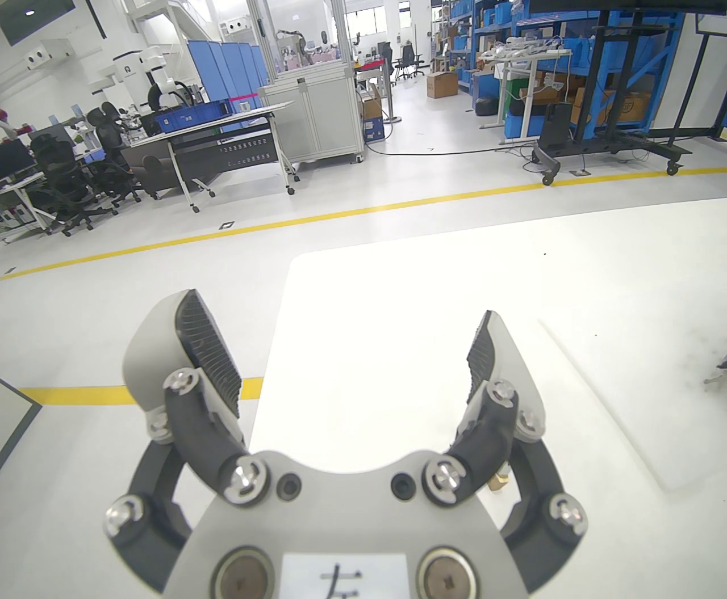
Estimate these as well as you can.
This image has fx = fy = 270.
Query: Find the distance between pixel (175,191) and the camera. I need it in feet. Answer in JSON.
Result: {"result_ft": 11.3}
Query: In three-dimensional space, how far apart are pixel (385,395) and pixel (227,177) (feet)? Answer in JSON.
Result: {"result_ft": 12.6}
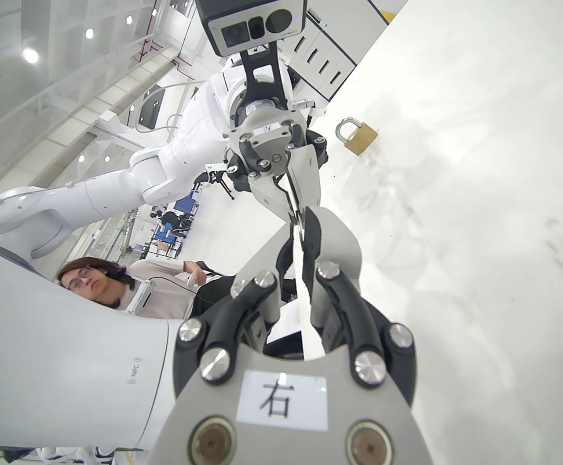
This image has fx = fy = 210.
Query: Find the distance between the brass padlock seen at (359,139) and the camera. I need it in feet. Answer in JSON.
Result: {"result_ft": 1.1}
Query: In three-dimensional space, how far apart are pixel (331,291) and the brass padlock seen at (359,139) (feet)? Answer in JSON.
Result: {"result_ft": 1.0}
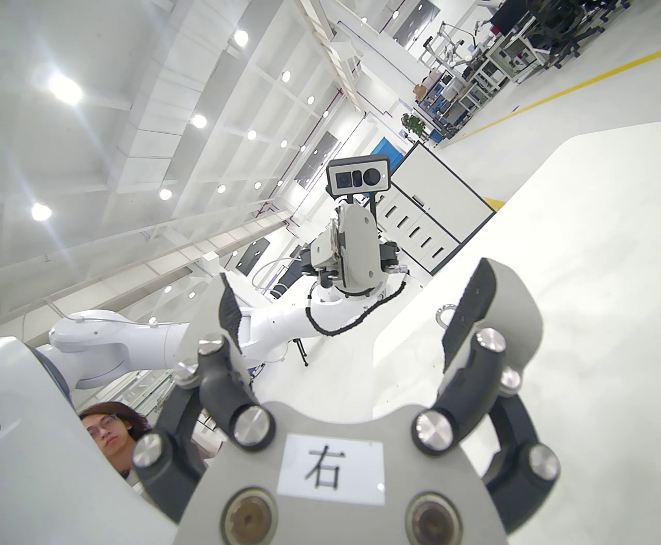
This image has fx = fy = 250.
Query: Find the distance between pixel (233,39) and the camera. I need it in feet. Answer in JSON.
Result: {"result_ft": 10.4}
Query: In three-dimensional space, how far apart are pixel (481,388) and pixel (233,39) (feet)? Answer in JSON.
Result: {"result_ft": 15.1}
